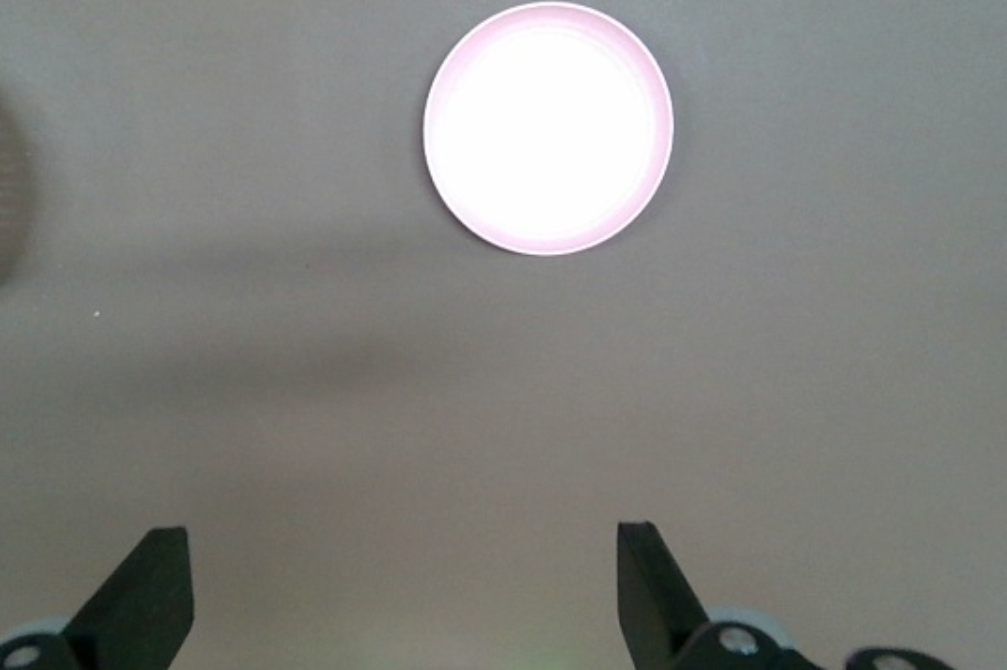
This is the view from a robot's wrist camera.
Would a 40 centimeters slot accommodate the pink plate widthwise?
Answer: Yes.
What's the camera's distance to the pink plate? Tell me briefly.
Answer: Around 57.9 centimeters.
